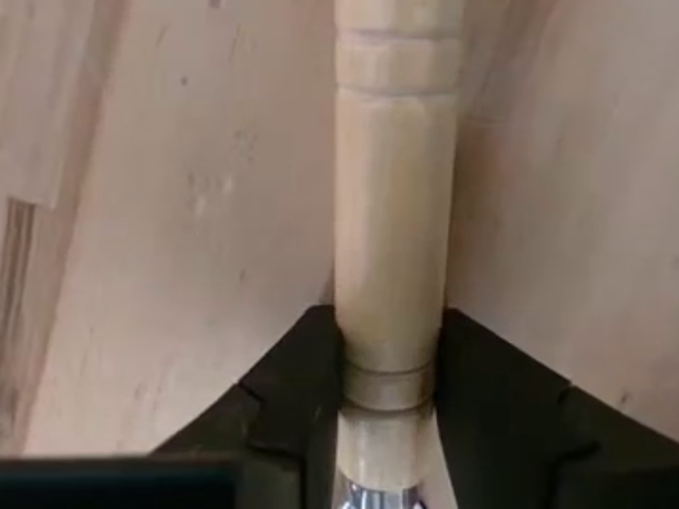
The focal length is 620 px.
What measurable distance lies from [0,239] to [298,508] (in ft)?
0.227

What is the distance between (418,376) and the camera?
3.74 inches

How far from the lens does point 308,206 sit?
10.2cm

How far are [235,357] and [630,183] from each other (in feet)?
0.248

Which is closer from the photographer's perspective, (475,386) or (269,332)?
(475,386)

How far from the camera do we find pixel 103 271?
0.338 ft

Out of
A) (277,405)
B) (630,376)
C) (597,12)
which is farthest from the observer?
(630,376)

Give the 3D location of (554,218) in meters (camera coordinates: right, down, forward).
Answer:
(0.037, -0.006, 0.108)

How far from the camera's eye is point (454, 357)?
3.46 inches

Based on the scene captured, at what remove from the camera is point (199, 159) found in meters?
0.098

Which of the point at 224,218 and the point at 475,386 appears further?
the point at 224,218

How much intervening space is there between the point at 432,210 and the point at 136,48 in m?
0.050

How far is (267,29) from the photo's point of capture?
0.092 m

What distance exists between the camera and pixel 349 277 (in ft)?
0.294

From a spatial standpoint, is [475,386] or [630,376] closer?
[475,386]

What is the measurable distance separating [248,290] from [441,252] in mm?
35

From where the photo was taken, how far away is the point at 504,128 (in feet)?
0.333

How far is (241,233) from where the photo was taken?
10.3cm

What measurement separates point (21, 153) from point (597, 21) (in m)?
0.093

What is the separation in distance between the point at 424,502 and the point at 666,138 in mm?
78

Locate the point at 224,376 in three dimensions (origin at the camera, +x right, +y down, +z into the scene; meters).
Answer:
(-0.021, 0.022, 0.112)

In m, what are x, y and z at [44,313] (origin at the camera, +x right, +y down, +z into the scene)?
(-0.050, 0.010, 0.104)

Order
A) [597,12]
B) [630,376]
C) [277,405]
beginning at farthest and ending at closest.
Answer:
1. [630,376]
2. [597,12]
3. [277,405]
